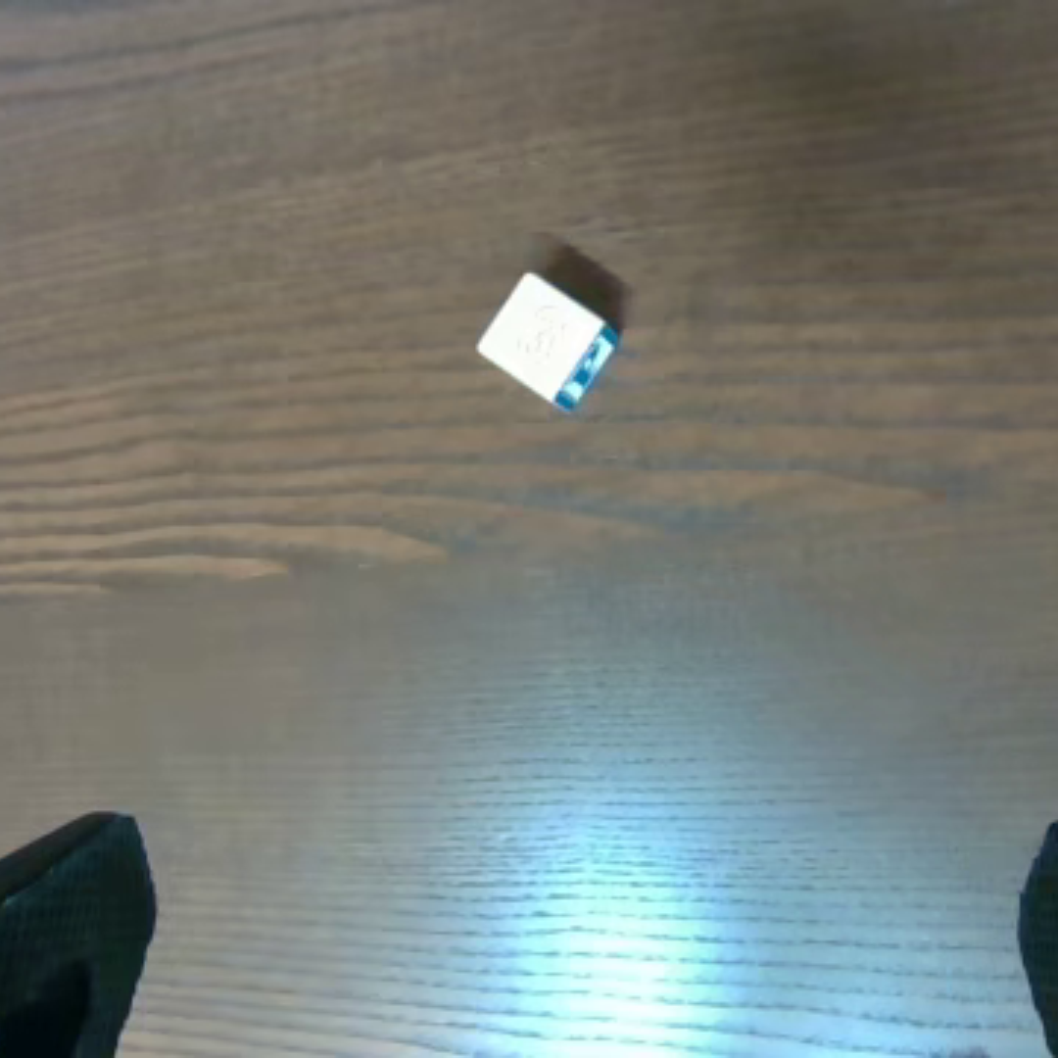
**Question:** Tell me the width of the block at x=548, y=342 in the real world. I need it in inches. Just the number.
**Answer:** 1.5

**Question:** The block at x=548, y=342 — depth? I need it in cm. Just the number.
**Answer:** 29.6

